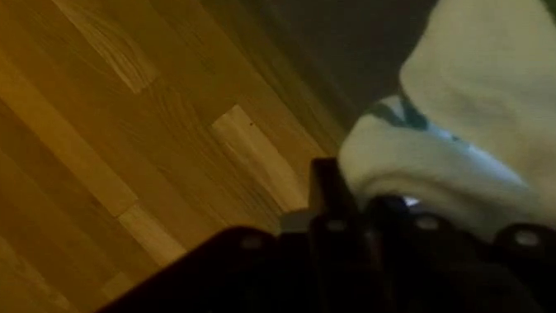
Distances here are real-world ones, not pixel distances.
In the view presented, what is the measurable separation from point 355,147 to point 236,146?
2.576ft

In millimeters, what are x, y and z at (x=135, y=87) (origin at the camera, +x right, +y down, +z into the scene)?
(-217, -104, 906)

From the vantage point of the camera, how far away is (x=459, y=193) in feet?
0.468

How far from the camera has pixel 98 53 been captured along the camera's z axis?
888 mm

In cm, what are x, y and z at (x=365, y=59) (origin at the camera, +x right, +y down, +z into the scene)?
(3.2, -3.6, 22.1)

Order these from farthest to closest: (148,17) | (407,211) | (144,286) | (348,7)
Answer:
(148,17) → (348,7) → (407,211) → (144,286)

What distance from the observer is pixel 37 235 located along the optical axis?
998mm

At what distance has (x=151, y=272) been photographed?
3.365ft

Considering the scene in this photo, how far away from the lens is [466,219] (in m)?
0.142

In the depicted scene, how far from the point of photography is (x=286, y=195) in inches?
38.24

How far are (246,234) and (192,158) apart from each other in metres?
0.836

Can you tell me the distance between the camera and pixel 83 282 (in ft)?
3.383

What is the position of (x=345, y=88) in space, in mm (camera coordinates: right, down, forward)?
(25, -25, 227)

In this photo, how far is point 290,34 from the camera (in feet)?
0.722

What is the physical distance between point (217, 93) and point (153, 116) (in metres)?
0.107

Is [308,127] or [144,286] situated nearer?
[144,286]

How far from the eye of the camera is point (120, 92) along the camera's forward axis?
0.909 metres

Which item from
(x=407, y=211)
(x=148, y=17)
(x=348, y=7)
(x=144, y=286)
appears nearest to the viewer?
(x=144, y=286)

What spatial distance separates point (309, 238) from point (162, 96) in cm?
81.4

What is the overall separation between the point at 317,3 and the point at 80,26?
742 mm

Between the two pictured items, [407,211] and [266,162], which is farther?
[266,162]

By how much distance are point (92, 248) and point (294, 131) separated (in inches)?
15.49

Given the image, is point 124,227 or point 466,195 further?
point 124,227
